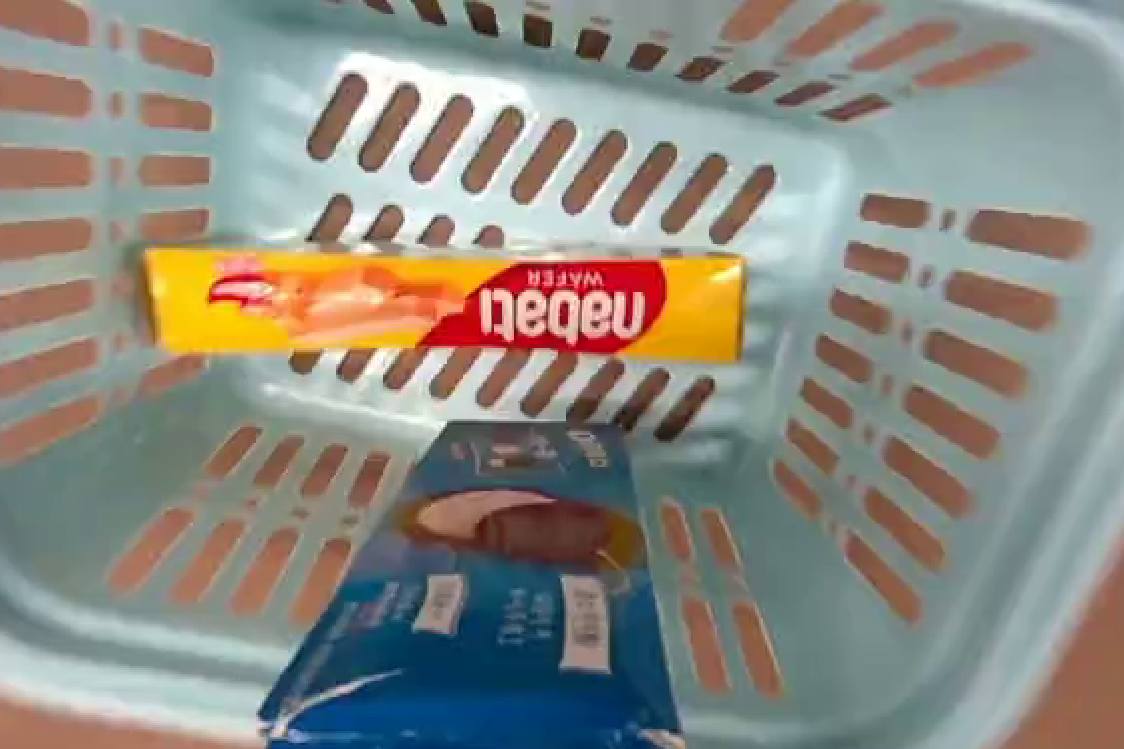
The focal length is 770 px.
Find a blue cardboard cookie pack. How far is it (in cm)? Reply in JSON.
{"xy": [473, 722], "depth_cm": 10.0}
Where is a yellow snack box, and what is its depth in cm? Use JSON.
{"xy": [221, 300], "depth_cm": 25.1}
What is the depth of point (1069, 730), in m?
0.446
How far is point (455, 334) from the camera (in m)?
0.255
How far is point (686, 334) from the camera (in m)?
0.257
